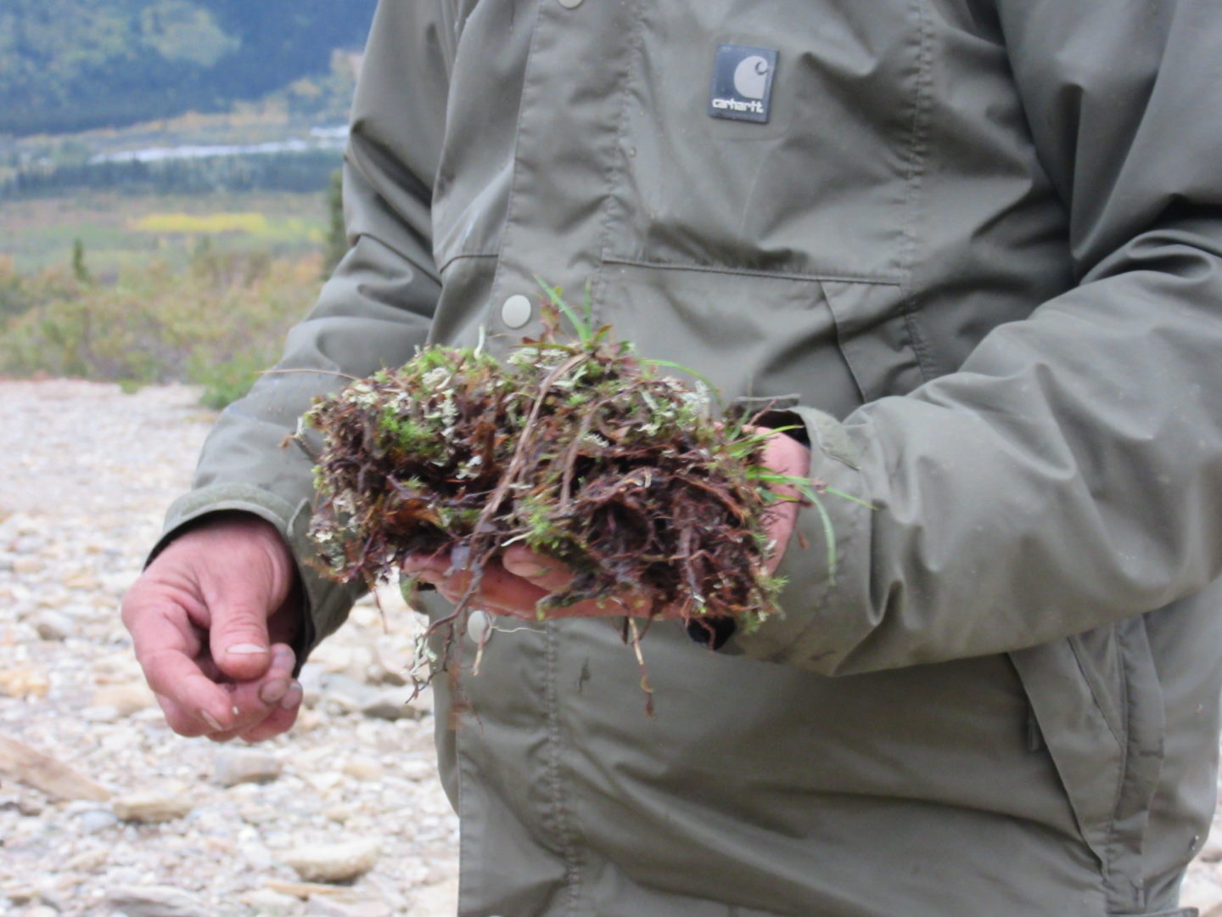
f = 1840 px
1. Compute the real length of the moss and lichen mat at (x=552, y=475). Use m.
0.21 m
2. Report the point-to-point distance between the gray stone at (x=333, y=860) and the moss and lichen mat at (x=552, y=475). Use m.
1.03 m
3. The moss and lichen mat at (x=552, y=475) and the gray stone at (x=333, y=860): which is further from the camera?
the gray stone
